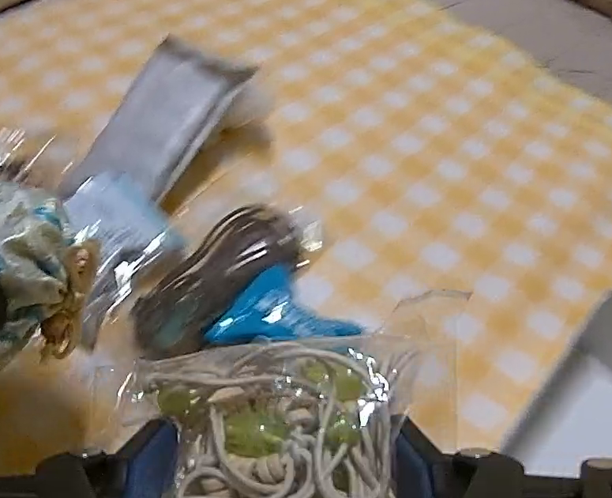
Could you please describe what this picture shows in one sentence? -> A gripper is at the bottom of the view by a clear bag of pale cord with green pieces, with several other small packaged items lying nearby on a yellow and white checked cloth.
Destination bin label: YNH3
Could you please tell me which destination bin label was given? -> The destination bin label is YNH3.
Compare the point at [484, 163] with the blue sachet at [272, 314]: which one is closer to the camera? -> blue sachet at [272, 314]
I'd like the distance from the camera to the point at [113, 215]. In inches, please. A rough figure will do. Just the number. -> 12
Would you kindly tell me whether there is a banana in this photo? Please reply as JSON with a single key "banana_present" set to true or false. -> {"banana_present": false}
